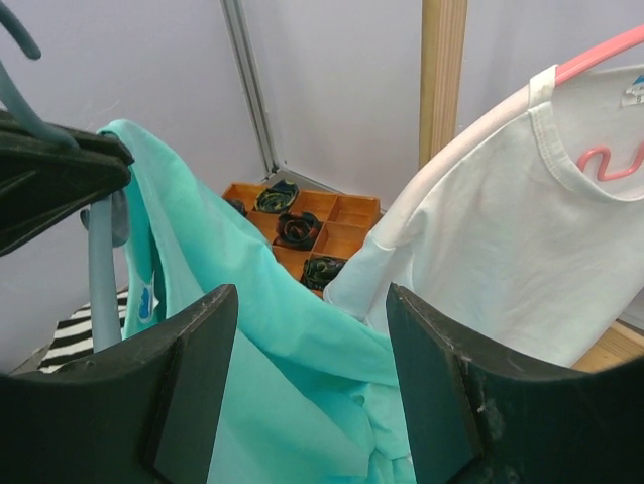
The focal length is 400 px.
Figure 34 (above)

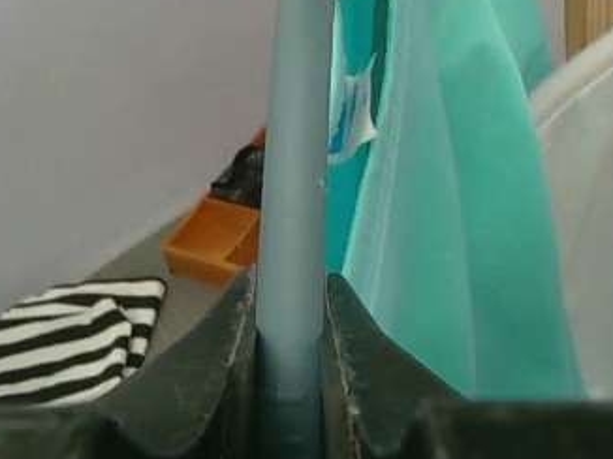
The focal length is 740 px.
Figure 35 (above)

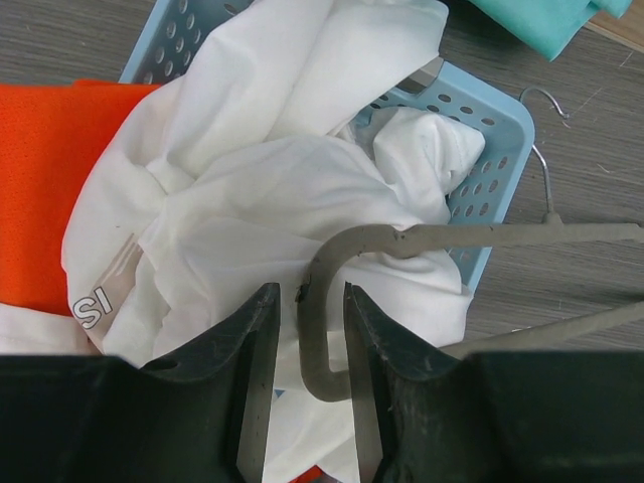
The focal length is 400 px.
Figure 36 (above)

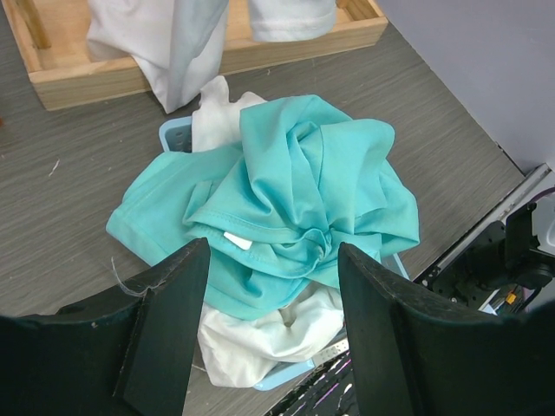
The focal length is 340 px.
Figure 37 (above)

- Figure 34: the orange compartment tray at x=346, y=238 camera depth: 792 mm
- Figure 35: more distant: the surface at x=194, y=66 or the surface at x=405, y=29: The surface at x=194, y=66
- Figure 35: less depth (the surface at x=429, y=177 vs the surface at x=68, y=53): The surface at x=429, y=177
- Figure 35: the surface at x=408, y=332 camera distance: 203 mm
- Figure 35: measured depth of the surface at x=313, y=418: 104 mm
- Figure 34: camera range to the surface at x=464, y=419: 73 mm
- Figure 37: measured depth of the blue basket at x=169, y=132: 377 mm
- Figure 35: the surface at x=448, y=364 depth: 216 mm
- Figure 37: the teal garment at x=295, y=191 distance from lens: 281 mm
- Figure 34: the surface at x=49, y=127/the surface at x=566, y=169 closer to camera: The surface at x=49, y=127
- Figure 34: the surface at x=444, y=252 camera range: 307 mm
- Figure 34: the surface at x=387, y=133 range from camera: 738 mm
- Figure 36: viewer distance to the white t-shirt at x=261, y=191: 161 mm
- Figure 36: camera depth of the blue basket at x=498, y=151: 235 mm
